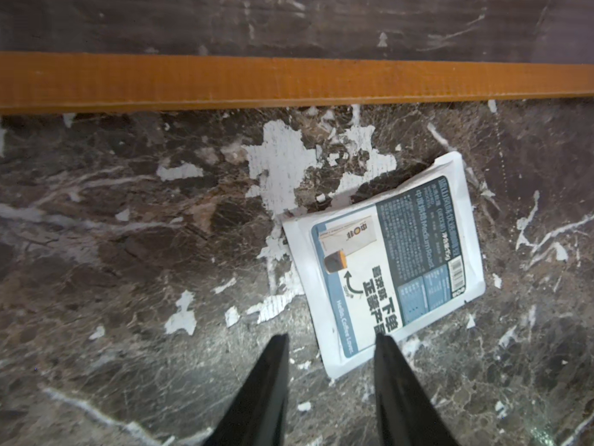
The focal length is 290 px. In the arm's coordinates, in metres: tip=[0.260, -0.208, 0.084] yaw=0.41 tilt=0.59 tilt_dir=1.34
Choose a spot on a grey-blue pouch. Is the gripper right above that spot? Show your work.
Grey-blue pouch: at (393, 253)
Going straight down, the gripper lands at: (285, 284)
Offset right in the image ≈ 0.066 m
Offset up in the image ≈ 0.013 m
Image right, in the arm's axes = (cos(yaw), sin(yaw)) = (cos(0.41), sin(0.41)) = (0.917, 0.399)
Image up, in the arm's axes = (-sin(yaw), cos(yaw)) = (-0.399, 0.917)
Move = offset right × image right + offset up × image up = 0.066 × (0.917, 0.399) + 0.013 × (-0.399, 0.917) = (0.055, 0.038) m
Goal = tip + move = (0.260, -0.208) + (0.055, 0.038) = (0.315, -0.170) m
Distance to move = √(0.055² + 0.038²) = 0.067 m
Lined up (within 0.02 m)? 0.067 ≥ 0.02, so no
